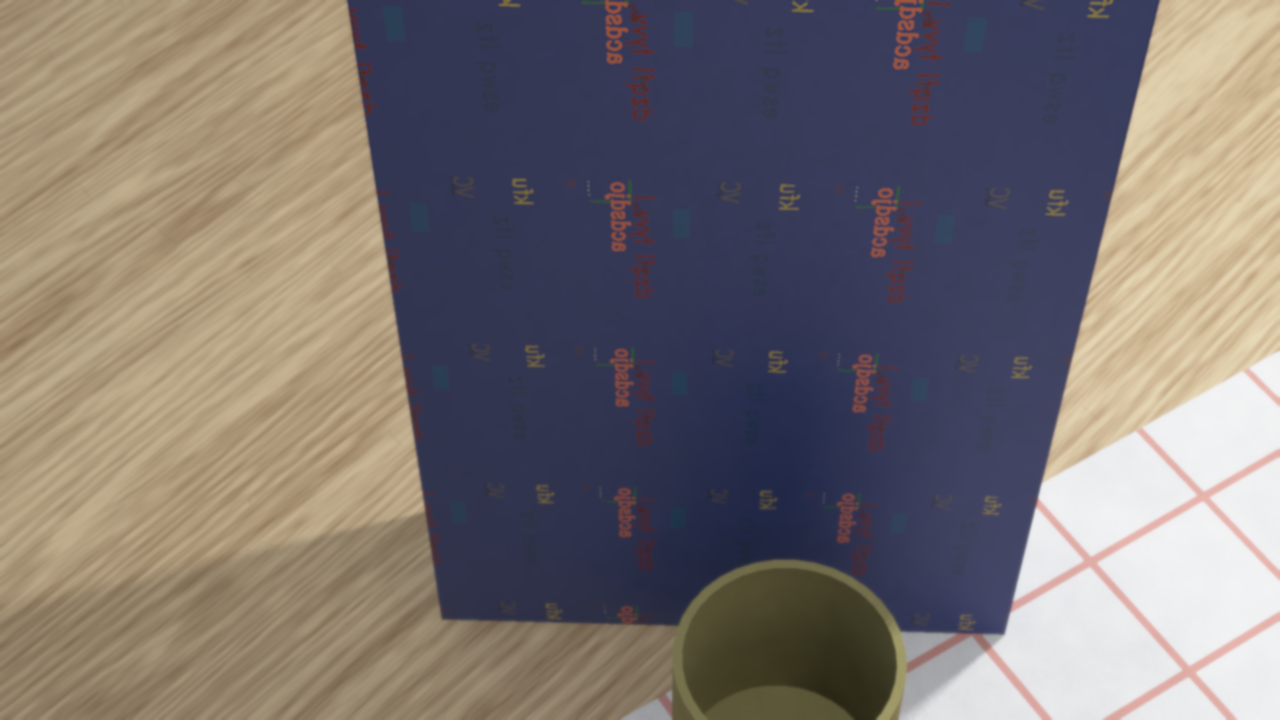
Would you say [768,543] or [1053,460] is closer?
[768,543]

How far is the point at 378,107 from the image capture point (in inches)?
22.12

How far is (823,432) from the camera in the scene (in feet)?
2.190

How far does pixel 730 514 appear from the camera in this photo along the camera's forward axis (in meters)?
0.705

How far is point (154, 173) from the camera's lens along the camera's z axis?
0.904 metres

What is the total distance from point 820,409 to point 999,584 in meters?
0.118

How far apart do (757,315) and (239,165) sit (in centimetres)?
35.5

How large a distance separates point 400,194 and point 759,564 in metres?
0.180

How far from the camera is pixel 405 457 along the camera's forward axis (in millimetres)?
812

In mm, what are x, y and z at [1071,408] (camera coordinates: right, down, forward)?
(166, 19, 824)

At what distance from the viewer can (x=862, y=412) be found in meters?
0.659

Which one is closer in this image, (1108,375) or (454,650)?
(454,650)

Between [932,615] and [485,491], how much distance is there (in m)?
0.167

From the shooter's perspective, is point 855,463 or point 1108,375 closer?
point 855,463

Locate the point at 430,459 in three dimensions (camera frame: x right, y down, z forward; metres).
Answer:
(-0.067, 0.032, 0.686)

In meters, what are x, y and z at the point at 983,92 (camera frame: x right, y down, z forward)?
(0.088, -0.069, 0.550)

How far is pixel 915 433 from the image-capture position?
666 millimetres

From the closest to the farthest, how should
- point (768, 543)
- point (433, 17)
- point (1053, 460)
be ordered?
point (433, 17)
point (768, 543)
point (1053, 460)

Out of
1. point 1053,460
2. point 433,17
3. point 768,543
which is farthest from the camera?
point 1053,460

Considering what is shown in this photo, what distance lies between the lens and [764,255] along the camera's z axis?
1.977 feet

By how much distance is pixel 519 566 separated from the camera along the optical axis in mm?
734

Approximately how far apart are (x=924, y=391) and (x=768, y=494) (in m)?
0.072

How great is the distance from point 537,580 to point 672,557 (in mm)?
50
